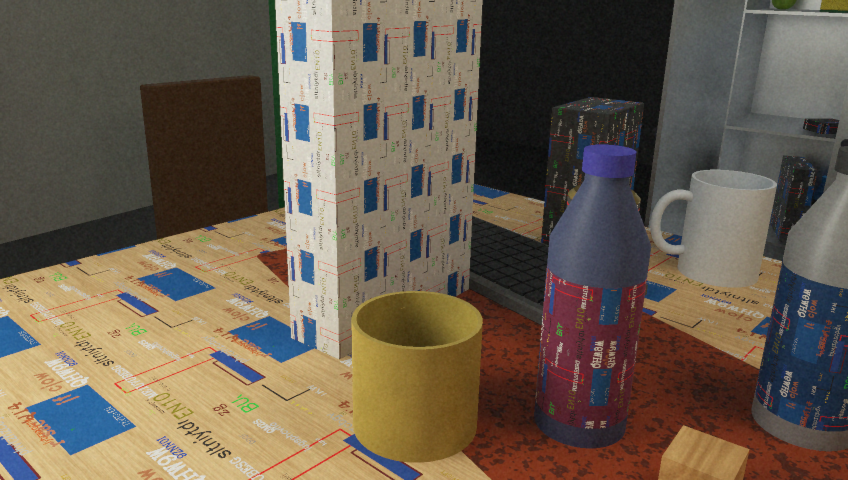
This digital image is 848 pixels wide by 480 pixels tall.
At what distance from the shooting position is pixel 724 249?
69.1 cm

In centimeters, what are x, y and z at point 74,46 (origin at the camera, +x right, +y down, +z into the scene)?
(-134.7, -74.6, 272.1)

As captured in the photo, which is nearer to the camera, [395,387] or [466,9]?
[395,387]

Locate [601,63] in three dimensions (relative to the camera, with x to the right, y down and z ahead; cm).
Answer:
(102.8, -102.2, 409.0)

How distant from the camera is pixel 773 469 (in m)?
0.436

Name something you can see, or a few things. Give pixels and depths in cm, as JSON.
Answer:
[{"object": "mug", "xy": [720, 226], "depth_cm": 68.6}]

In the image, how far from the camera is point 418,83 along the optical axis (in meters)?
0.549

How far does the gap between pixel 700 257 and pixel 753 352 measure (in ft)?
0.492

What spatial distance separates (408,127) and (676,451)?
0.302 meters

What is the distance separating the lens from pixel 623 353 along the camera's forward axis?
0.432 m

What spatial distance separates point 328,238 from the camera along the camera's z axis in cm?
52.1

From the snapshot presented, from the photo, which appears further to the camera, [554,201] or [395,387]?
[554,201]

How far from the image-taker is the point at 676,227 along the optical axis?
1945 mm

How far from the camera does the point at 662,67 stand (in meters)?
3.894

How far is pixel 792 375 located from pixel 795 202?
1.656 m

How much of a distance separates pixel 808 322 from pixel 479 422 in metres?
0.216

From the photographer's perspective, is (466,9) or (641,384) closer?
(641,384)

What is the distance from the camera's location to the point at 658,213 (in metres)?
0.715
